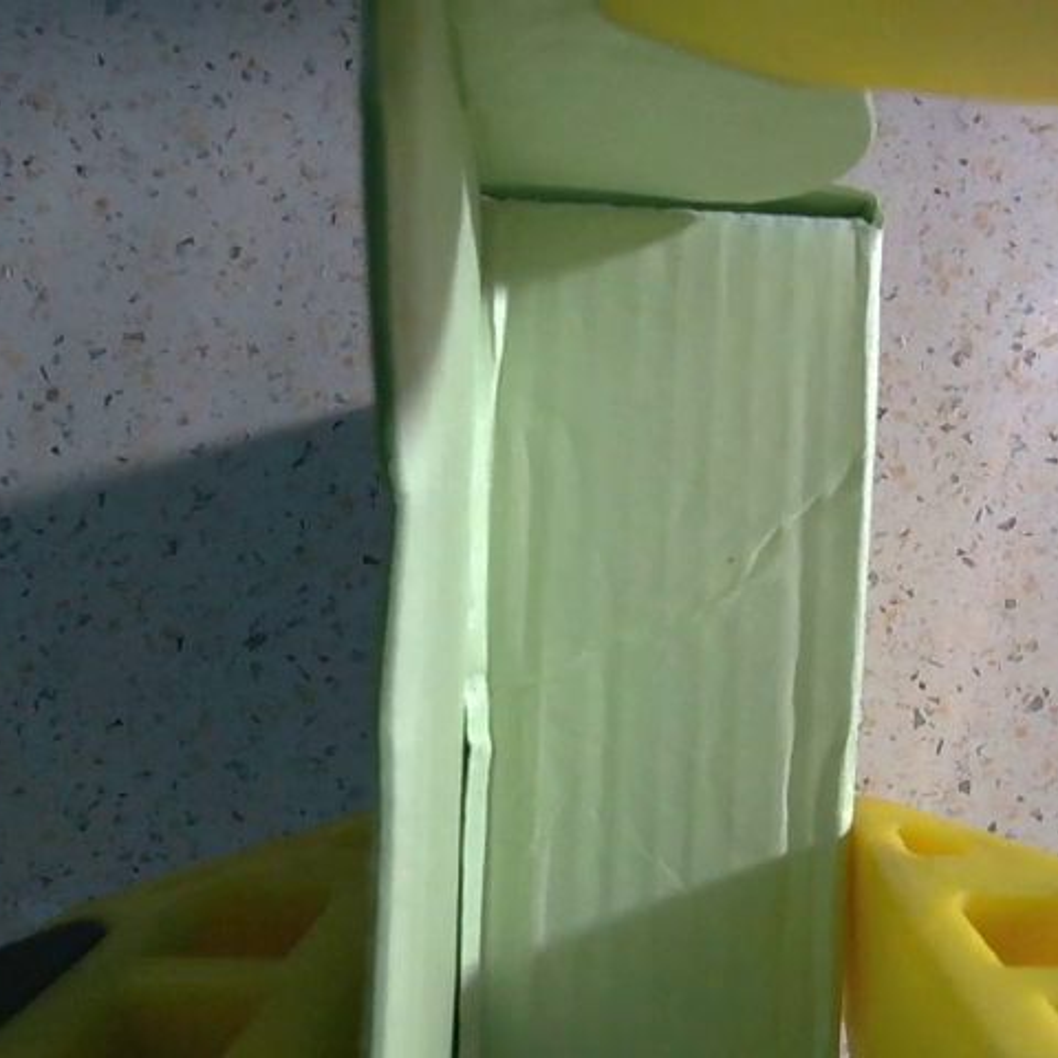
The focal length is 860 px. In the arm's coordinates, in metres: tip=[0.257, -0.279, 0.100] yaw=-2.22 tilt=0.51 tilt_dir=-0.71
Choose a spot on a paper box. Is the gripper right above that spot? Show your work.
Paper box: pixel (679, 574)
Spot straight below the gripper: (646, 842)
Gap right in the picture ≈ 0.001 m
Gap up in the picture ≈ 0.030 m
Picture right, in the arm's axes = (cos(yaw), sin(yaw)) = (cos(-2.22), sin(-2.22)) = (-0.605, -0.797)
Picture up, in the arm's axes = (-sin(yaw), cos(yaw)) = (0.797, -0.605)
Move = gap right * picture right + gap up * picture up = 0.001 * (-0.605, -0.797) + 0.030 * (0.797, -0.605) = (0.023, -0.019) m
New position = tip + move = (0.257, -0.279) + (0.023, -0.019) = (0.280, -0.298) m
Distance to move = sqrt(0.023^2 + (-0.019)^2) = 0.030 m
Lined up (within 0.02 m)? 0.030 >= 0.02, so no
